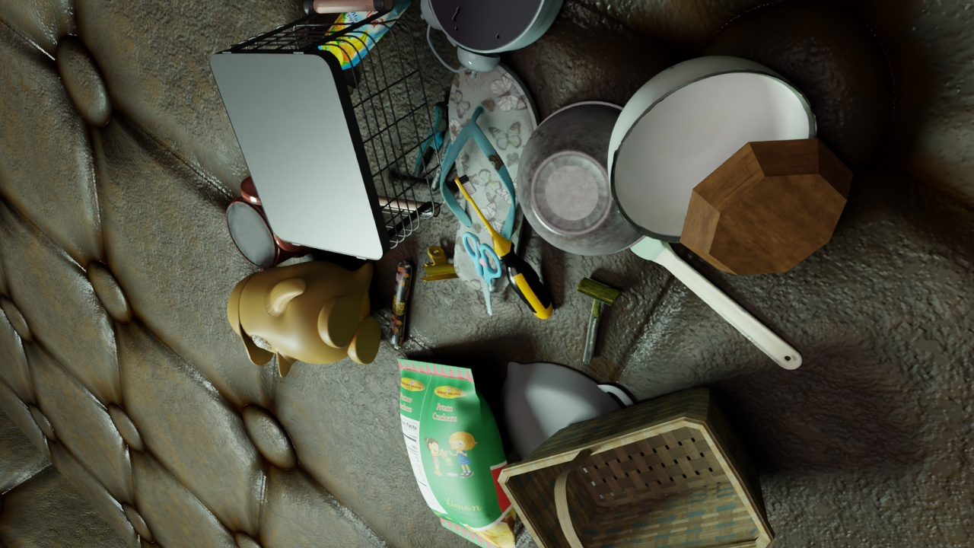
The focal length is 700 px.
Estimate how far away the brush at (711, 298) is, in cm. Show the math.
Edge pixels: (639, 240), (801, 364)
Actual size parallel to the image plane: about 19.0 cm
Size in the image = sqrt((801 - 639)^2 + (364 - 240)^2) = 204 px
Depth = focal length * actual size / size in the image = 700 * 19.0 / 204 = 65.2 cm
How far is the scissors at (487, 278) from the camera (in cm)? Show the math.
Edge pixels: (463, 233), (492, 314)
Actual size parallel to the image plane: about 9.5 cm
Size in the image = sqrt((492 - 463)^2 + (314 - 233)^2) = 86 px
Depth = focal length * actual size / size in the image = 700 * 9.5 / 86 = 77.3 cm
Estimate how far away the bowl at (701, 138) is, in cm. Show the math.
Edge pixels: (620, 213), (789, 84)
Actual size parallel to the image plane: about 16.6 cm
Size in the image = sqrt((789 - 620)^2 + (213 - 84)^2) = 213 px
Depth = focal length * actual size / size in the image = 700 * 16.6 / 213 = 54.6 cm
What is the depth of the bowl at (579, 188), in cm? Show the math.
Edge pixels: (585, 101), (585, 256)
Actual size parallel to the image plane: about 13.9 cm
Size in the image = 256 - 101 = 155 px
Depth = focal length * actual size / size in the image = 700 * 13.9 / 155 = 62.8 cm
